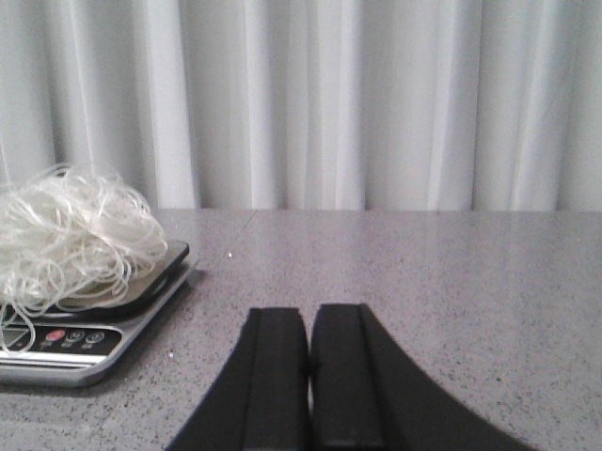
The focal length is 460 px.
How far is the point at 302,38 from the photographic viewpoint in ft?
2.295

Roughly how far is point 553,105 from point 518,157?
0.085 metres

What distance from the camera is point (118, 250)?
37.1 cm

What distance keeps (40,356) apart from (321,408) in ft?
0.984

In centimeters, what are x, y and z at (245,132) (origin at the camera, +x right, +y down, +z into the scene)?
(-8.5, -13.1, 73.9)

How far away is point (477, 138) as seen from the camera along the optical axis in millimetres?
716

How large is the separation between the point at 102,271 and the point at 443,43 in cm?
54.4

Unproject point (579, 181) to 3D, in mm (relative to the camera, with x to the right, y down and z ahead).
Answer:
(431, -50, 715)

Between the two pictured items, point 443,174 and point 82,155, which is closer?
point 443,174

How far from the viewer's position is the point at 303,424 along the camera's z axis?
69mm

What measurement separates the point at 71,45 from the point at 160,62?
141mm

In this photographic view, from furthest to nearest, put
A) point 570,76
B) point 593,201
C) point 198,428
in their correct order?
point 593,201, point 570,76, point 198,428

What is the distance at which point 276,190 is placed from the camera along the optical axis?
75.5cm

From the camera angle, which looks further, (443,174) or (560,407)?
(443,174)

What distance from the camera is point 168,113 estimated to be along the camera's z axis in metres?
0.726

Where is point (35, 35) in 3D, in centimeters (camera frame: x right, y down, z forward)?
(-40.6, -27.7, 72.1)

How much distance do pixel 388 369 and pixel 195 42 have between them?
2.349 feet

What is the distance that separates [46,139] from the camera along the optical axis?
0.761m

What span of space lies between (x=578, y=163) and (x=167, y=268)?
2.058 feet

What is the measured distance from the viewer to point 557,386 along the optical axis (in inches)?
12.24

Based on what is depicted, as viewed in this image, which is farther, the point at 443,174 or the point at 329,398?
the point at 443,174

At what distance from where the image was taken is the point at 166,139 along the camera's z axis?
740 millimetres

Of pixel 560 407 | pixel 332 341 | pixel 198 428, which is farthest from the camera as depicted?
pixel 560 407
